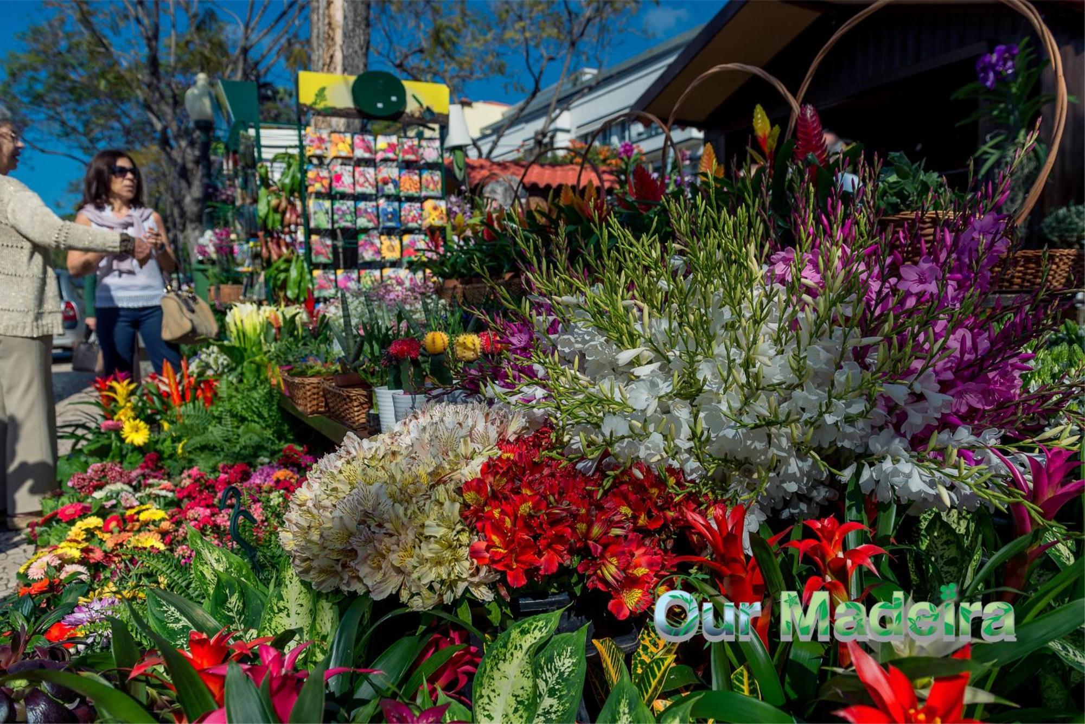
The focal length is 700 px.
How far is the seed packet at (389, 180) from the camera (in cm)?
706.2
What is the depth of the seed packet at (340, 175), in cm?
682.0
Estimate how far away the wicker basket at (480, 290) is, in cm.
301.8
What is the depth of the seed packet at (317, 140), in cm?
676.2
